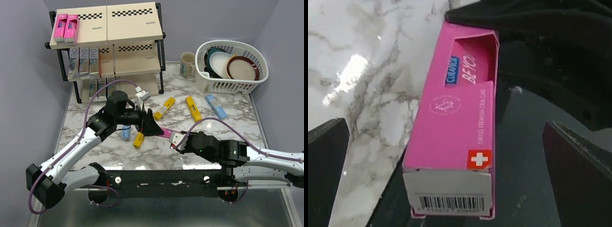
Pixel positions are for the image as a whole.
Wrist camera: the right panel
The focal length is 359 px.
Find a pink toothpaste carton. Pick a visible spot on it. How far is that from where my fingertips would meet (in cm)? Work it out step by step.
Where the fingertips would meet: at (442, 127), depth ~ 14.9 cm
Pink toothpaste carton: at (457, 124), depth ~ 16.0 cm
Forward = object depth - fingertip depth = 16.0 - 14.9 = 1.1 cm
Right of the fingertips ~ 0.6 cm
Down from the fingertips ~ 0.0 cm
Total distance = sqrt(forward**2 + right**2 + down**2) = sqrt(1.1**2 + 0.6**2 + 0.0**2) = 1.3 cm
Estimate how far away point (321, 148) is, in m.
0.12
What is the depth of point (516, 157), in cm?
57.7
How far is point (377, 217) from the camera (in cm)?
39.5
